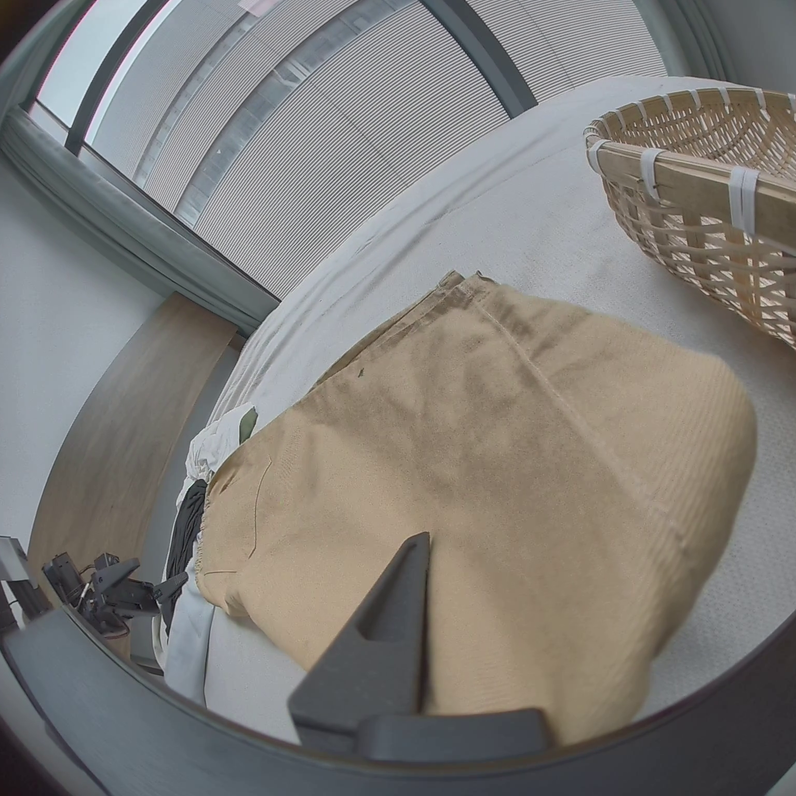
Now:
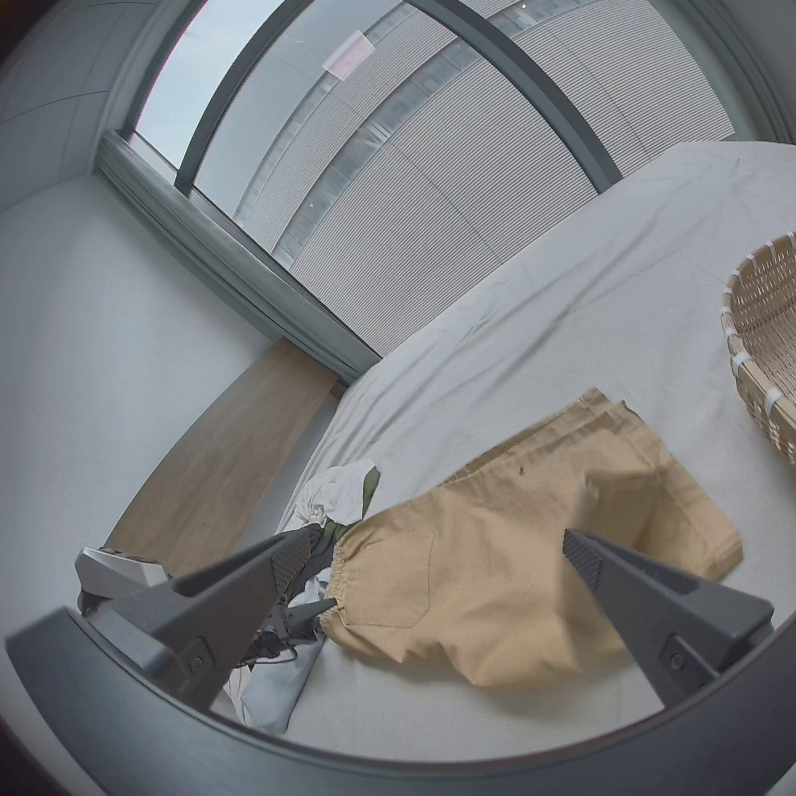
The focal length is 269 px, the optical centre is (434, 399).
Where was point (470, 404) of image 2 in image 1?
[337, 320]
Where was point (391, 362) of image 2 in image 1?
[286, 302]
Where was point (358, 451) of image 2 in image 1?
[244, 397]
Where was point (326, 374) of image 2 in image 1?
[224, 326]
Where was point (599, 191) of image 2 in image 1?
[512, 117]
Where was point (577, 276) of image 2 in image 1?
[464, 181]
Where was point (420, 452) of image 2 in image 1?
[289, 381]
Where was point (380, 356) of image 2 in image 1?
[279, 300]
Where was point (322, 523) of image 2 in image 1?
[208, 478]
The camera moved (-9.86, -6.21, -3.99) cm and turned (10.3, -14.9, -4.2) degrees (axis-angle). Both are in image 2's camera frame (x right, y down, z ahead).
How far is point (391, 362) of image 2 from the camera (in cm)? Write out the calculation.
In image 1: (286, 302)
Lens distortion: too large to triangulate
Estimated depth ≈ 115.8 cm
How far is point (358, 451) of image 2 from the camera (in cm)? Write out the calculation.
In image 1: (244, 397)
Lens distortion: too large to triangulate
Estimated depth ≈ 72.7 cm
